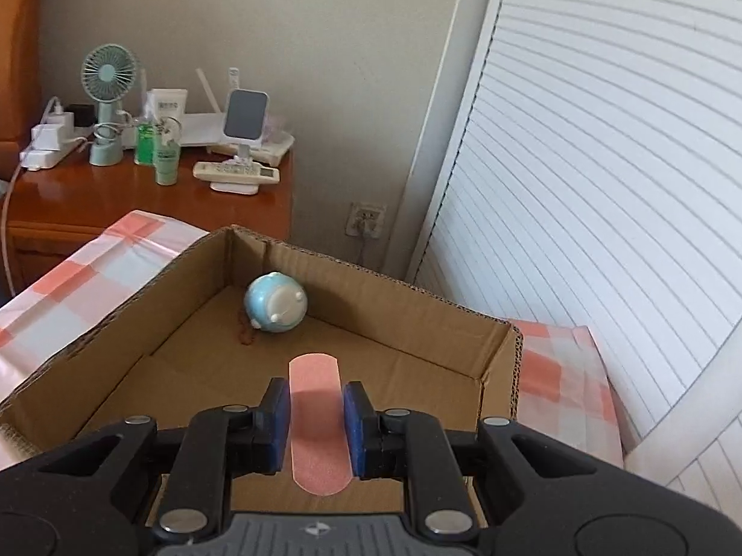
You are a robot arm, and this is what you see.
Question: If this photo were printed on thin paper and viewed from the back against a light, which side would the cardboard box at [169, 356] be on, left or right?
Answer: Right

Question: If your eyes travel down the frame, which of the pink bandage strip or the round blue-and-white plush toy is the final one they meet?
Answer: The pink bandage strip

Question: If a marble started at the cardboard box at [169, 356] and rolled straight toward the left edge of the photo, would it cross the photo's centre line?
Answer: No

